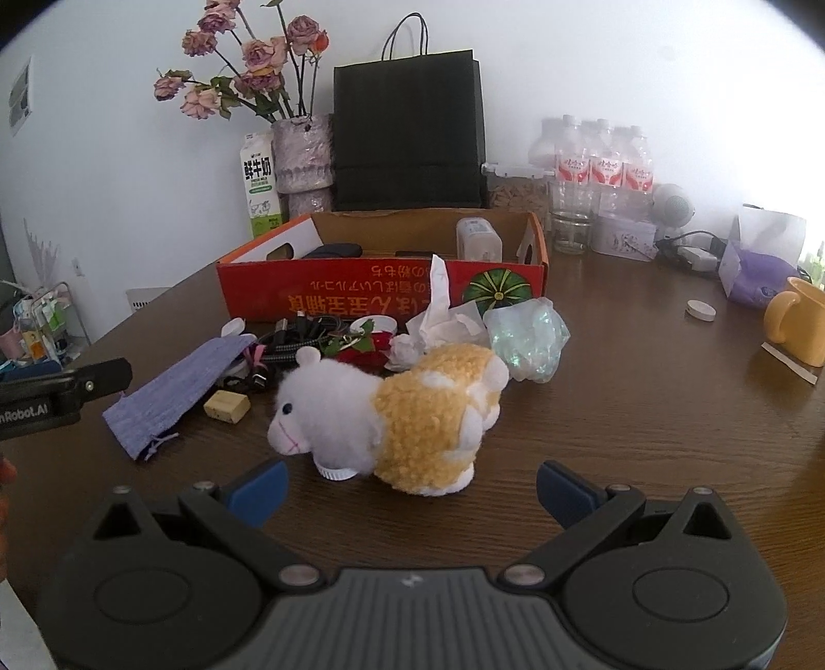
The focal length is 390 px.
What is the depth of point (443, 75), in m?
0.469
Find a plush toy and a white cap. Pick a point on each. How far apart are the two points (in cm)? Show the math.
Plush toy: pixel (413, 426), depth ≈ 17.4 cm
White cap: pixel (345, 473), depth ≈ 19.4 cm
Gap across the image ≈ 4.6 cm
Depth gap = 19.4 - 17.4 = 2.0 cm
Distance = √(gap across the image² + depth gap²) = √(4.6² + 2.0²) = 5.0 cm
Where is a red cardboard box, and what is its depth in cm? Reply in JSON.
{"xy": [267, 282], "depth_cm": 35.4}
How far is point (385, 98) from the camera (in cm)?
52.0
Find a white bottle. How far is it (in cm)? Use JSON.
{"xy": [571, 154], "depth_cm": 54.4}
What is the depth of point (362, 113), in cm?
54.2
